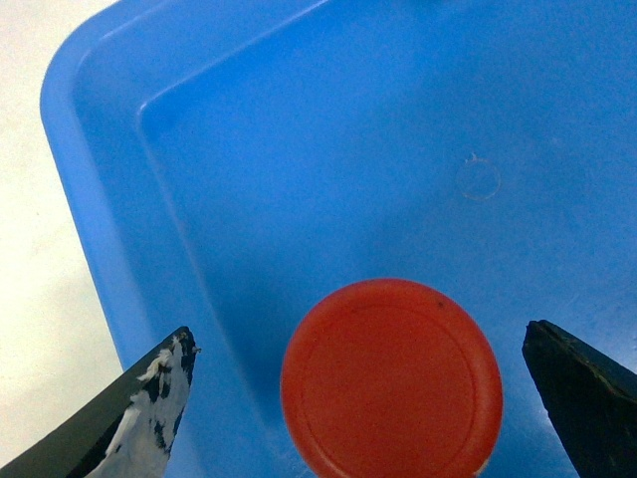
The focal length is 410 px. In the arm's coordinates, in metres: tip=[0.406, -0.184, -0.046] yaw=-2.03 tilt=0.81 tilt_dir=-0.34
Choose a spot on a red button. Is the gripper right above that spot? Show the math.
Red button: pixel (392, 385)
Going straight down, the gripper lands at: (363, 340)
Offset right in the picture ≈ 0.006 m
Offset up in the picture ≈ -0.008 m
Picture right, in the arm's axes = (cos(yaw), sin(yaw)) = (cos(-2.03), sin(-2.03)) = (-0.443, -0.896)
Picture up, in the arm's axes = (-sin(yaw), cos(yaw)) = (0.896, -0.443)
Move = offset right * picture right + offset up * picture up = 0.006 * (-0.443, -0.896) + (-0.008) * (0.896, -0.443) = (-0.010, -0.002) m
Target = tip + move = (0.406, -0.184) + (-0.010, -0.002) = (0.396, -0.186) m
Distance to move = sqrt((-0.010)^2 + (-0.002)^2) = 0.010 m
Lined up (within 0.02 m)? 0.010 < 0.02, so yes
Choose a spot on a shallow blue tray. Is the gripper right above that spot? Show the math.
Shallow blue tray: pixel (262, 154)
Going straight down, the gripper lands at: (363, 340)
Offset right in the picture ≈ -0.041 m
Offset up in the picture ≈ 0.078 m
Picture right, in the arm's axes = (cos(yaw), sin(yaw)) = (cos(-2.03), sin(-2.03)) = (-0.443, -0.896)
Picture up, in the arm's axes = (-sin(yaw), cos(yaw)) = (0.896, -0.443)
Move = offset right * picture right + offset up * picture up = -0.041 * (-0.443, -0.896) + 0.078 * (0.896, -0.443) = (0.088, 0.002) m
Target = tip + move = (0.406, -0.184) + (0.088, 0.002) = (0.494, -0.182) m
Distance to move = sqrt(0.088^2 + 0.002^2) = 0.088 m
Lined up (within 0.02 m)? 0.088 >= 0.02, so no
